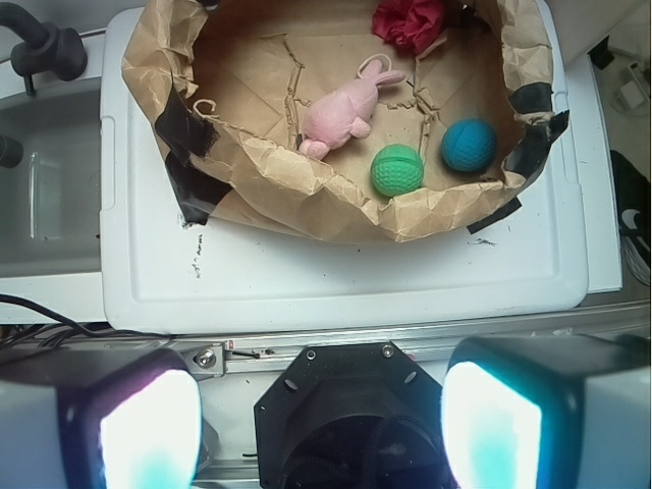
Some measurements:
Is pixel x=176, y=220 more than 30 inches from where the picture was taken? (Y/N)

N

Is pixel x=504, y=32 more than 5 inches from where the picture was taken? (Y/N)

Y

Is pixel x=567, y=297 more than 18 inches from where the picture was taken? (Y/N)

N

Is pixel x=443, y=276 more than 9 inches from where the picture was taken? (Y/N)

Y

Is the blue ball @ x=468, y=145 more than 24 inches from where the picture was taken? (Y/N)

N

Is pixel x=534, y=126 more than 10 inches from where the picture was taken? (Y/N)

N

